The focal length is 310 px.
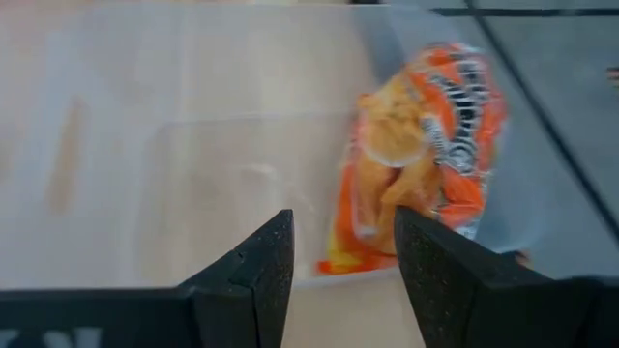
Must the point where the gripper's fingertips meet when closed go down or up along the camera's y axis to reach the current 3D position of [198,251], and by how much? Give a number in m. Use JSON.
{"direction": "down", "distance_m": 0.025}

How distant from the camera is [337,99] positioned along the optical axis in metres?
0.240

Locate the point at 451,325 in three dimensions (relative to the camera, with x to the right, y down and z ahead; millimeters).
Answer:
(32, 34, 70)

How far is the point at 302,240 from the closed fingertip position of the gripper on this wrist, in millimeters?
80

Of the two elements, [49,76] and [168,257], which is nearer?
[168,257]

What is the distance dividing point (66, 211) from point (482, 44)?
1.930m

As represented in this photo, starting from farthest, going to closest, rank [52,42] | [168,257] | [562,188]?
[562,188] > [52,42] > [168,257]

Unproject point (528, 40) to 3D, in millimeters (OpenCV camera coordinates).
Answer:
(1209, -731, 1705)

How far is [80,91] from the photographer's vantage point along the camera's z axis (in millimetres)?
215

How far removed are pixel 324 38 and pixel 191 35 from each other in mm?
110

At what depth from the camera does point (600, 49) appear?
174.0 cm

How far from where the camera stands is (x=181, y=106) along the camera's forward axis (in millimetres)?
219

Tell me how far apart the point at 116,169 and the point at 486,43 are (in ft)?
6.301

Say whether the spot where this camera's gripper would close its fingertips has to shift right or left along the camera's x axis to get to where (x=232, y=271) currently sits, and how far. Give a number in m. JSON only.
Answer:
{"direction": "left", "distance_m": 0.026}

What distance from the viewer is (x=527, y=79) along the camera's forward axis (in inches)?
60.89

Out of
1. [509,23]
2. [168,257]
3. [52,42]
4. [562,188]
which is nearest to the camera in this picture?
[168,257]

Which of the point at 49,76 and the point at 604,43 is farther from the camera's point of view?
the point at 604,43

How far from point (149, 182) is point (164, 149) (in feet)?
0.080

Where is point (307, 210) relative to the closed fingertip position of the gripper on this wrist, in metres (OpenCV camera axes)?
(-0.011, 0.004, 0.085)

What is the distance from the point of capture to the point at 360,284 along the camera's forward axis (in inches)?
6.97

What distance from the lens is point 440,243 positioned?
0.252 feet

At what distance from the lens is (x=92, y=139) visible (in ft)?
0.653

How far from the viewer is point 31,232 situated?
16.9cm

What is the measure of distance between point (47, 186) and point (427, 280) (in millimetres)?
210

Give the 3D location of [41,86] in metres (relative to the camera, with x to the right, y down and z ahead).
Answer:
(-0.183, -0.059, 0.213)

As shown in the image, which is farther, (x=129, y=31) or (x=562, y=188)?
(x=562, y=188)

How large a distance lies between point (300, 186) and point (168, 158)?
0.086 metres
